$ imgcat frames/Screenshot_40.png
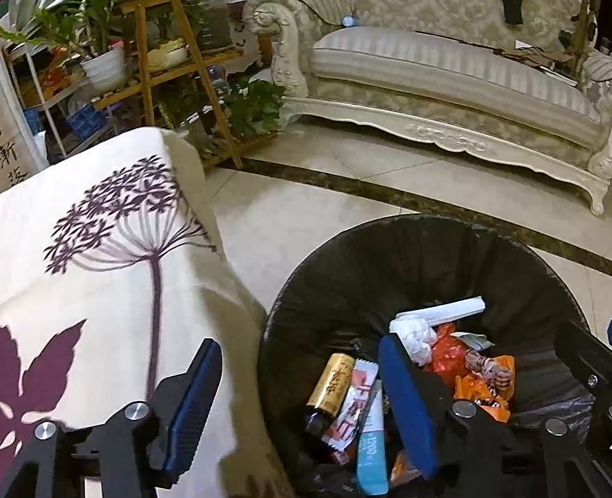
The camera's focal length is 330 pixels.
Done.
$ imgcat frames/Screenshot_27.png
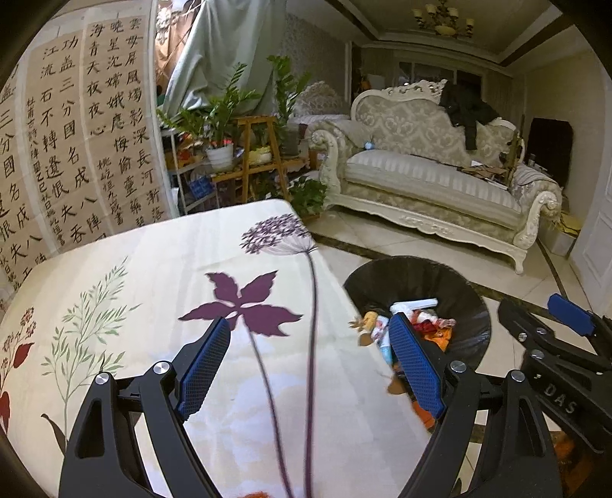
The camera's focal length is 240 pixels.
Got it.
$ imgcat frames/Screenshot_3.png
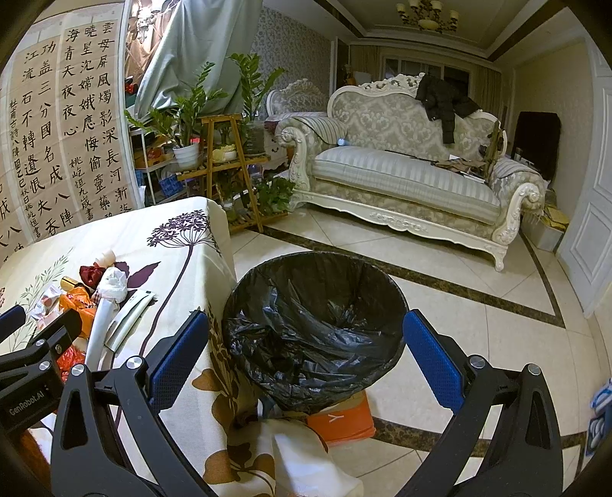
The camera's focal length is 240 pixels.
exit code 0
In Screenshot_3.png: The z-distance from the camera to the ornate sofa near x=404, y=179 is 1.259 metres.
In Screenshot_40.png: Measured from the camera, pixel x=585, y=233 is 1.027 metres away.
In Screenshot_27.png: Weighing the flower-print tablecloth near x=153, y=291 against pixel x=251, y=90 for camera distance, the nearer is the flower-print tablecloth near x=153, y=291.
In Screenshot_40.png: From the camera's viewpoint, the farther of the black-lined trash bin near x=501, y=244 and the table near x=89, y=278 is the black-lined trash bin.
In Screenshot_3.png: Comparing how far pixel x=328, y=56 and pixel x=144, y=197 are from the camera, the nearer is pixel x=144, y=197.
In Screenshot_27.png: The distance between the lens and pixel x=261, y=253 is 0.323 metres.
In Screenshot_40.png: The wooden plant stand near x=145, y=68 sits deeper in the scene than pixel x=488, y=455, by 0.791 metres.
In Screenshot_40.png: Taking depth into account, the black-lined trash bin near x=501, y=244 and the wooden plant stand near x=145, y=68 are 1.054 metres apart.
